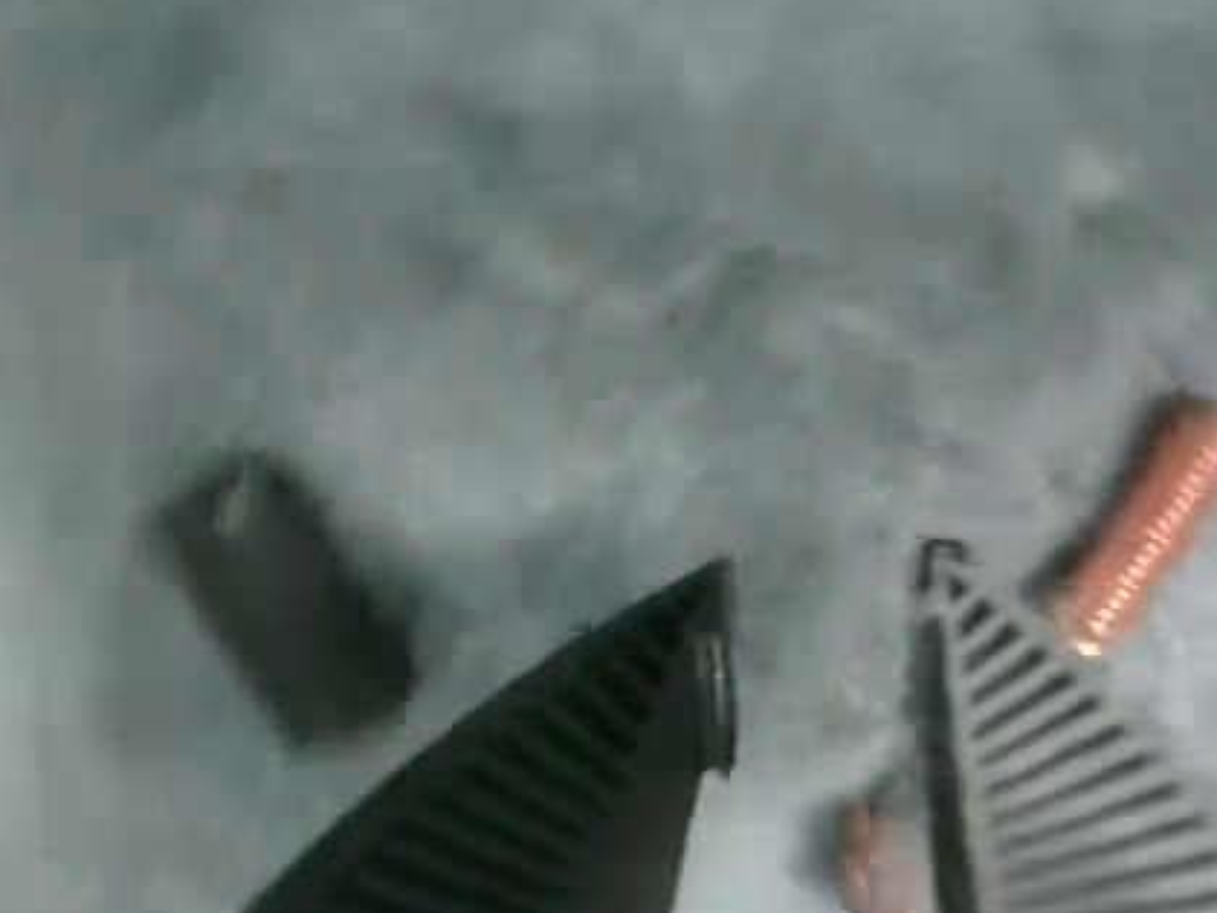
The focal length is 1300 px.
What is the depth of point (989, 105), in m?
0.12
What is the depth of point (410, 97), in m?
0.13
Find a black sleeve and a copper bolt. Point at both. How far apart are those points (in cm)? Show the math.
Black sleeve: at (288, 595), depth ≈ 14.7 cm
Copper bolt: at (1151, 526), depth ≈ 13.9 cm
Gap across the image ≈ 9.5 cm
Depth gap = 14.7 − 13.9 = 0.8 cm
Distance = √(gap across the image² + depth gap²) = √(9.5² + 0.8²) = 9.5 cm
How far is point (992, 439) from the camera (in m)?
0.14
